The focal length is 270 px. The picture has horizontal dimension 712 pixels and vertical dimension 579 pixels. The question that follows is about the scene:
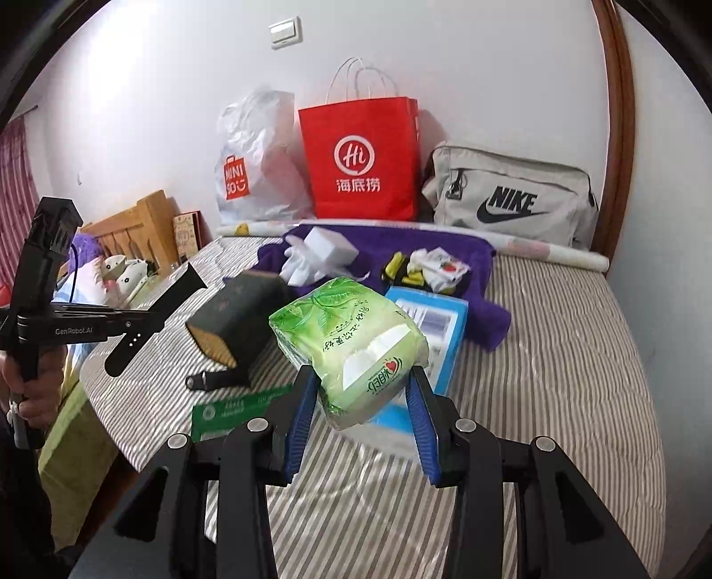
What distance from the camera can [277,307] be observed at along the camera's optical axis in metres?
0.336

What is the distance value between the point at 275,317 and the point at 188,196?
99.2 cm

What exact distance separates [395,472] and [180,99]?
3.661 ft

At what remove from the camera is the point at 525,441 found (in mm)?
196

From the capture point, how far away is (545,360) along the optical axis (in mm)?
264

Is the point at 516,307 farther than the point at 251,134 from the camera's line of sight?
No

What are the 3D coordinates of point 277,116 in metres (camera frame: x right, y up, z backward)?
(-0.181, 0.402, -0.472)

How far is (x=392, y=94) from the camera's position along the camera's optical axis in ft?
1.589

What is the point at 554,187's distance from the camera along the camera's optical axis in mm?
384

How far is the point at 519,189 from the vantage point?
1.337 ft

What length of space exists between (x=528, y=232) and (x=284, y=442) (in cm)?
50.9

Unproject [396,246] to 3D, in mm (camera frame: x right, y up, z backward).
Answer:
(61, 97, -468)

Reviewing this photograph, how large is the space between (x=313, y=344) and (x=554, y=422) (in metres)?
0.248

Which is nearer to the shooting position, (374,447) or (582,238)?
(374,447)

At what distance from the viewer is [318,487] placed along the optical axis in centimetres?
19.1

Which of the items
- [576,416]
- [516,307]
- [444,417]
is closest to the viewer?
[444,417]

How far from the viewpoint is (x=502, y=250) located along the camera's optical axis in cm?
43.5

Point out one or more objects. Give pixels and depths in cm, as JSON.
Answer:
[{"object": "green tissue pack", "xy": [352, 343], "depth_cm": 11.7}]
